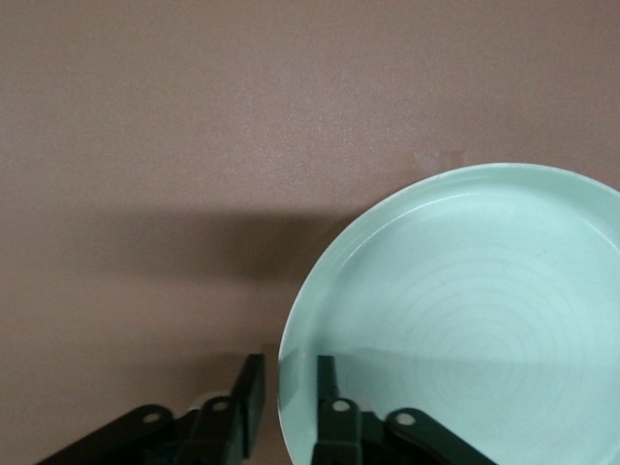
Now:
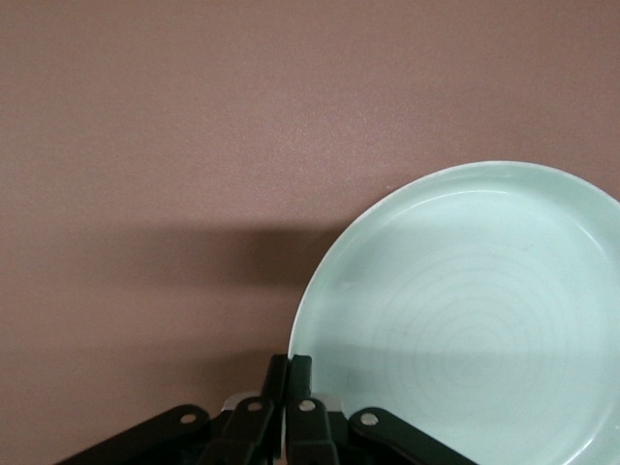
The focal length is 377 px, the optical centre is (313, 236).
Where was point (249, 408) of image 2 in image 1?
on the gripper
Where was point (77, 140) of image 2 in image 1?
[72, 84]
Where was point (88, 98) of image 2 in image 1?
[85, 35]
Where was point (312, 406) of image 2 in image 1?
on the gripper
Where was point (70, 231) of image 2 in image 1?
[61, 185]
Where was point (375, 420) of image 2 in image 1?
on the gripper
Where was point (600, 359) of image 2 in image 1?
out of view
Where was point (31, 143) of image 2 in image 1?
[19, 84]
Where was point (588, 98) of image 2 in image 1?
out of view
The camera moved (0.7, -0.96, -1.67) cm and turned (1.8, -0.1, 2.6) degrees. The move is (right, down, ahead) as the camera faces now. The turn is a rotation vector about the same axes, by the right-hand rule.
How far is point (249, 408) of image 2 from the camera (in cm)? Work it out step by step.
Same point in image 1: it moves with the camera, so can't triangulate
Estimated depth ≈ 11.6 cm
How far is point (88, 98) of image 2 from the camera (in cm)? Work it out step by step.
Same point in image 1: (85, 35)
Lens distortion: small
Without the rotation = (85, 35) rotated by (-1.8, 0.1, -2.6) degrees = (81, 60)
Disparity in y = 60 - 98 = -38 px
Pixels from centre = 60 - 236 = -176 px
Depth = (focal length * move down - pixels from centre * move ahead) / disparity = (377 * (-0.96) - (-176) * (-1.67)) / (-38) = (-361.92 - 293.92) / (-38) = -655.84 / (-38) = 17.3 cm
